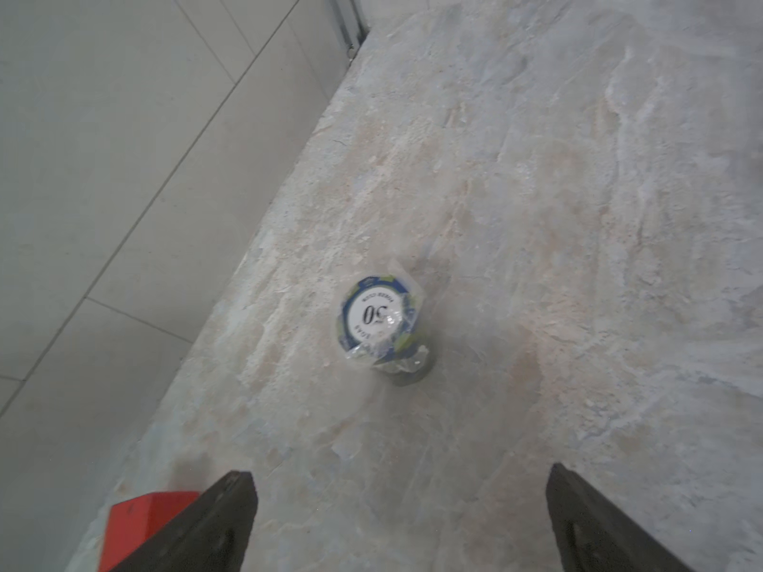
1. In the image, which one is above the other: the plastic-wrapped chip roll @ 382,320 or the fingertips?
the plastic-wrapped chip roll @ 382,320
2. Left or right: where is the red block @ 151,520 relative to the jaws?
left
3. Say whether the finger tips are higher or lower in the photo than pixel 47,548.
higher
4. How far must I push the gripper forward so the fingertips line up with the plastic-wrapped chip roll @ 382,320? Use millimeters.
about 57 mm
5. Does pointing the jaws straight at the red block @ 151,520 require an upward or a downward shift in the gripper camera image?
down
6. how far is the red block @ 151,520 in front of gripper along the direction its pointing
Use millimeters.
about 30 mm
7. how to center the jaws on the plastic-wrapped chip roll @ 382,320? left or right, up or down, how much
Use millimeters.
10 mm left, then 17 mm up
